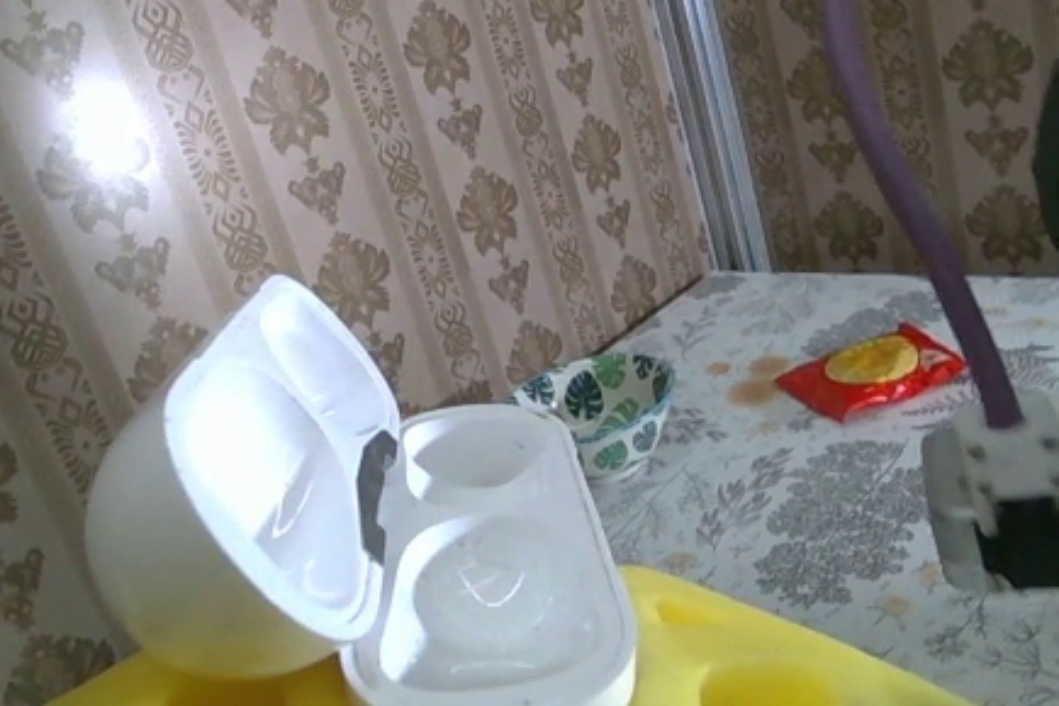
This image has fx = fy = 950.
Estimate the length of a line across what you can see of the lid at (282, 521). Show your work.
Actual size ≈ 2.1 cm
Edges: (159, 405), (375, 609)
Size in pixels = sqrt((375 - 159)^2 + (609 - 405)^2) = 297 px
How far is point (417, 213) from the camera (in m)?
0.723
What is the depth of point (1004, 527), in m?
0.206
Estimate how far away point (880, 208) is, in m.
0.857
